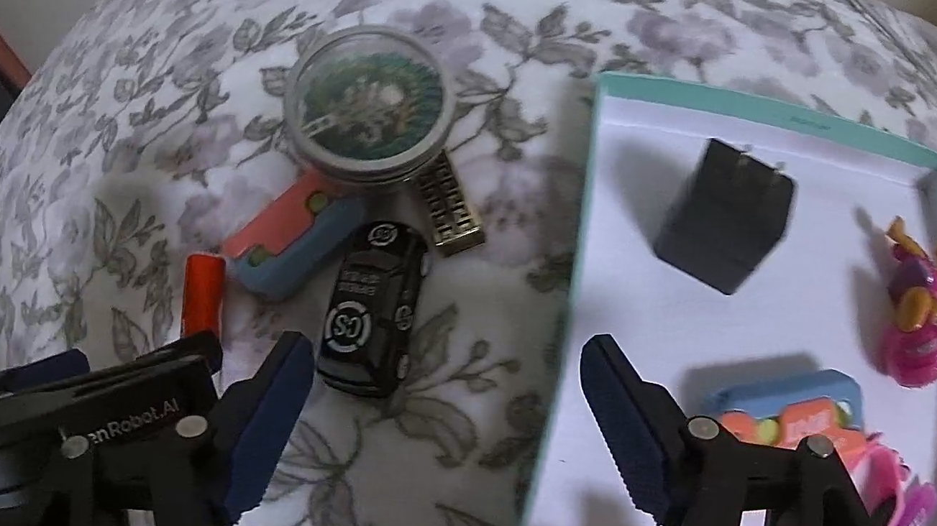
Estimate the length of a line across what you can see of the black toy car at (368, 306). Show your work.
Physical size ≈ 3.2 cm
Opposite edges: (331, 299), (413, 316)
Size in the image = sqrt((413 - 331)^2 + (316 - 299)^2) = 84 px
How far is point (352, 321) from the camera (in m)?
0.154
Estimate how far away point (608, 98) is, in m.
0.192
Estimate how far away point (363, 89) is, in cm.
17.6
